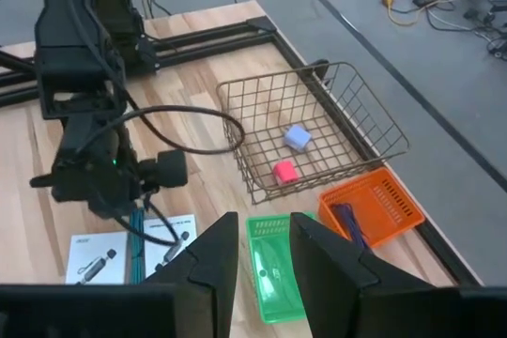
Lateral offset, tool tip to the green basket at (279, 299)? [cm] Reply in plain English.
For the green basket: 5.6 centimeters to the right.
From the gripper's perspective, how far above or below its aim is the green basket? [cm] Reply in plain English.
Shift 30.2 centimeters down to line up.
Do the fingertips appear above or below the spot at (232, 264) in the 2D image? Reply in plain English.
In the 2D image, the fingertips are above the spot at (232, 264).
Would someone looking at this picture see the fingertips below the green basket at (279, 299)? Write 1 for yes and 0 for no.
0.
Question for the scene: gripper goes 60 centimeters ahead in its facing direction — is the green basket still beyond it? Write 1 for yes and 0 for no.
0
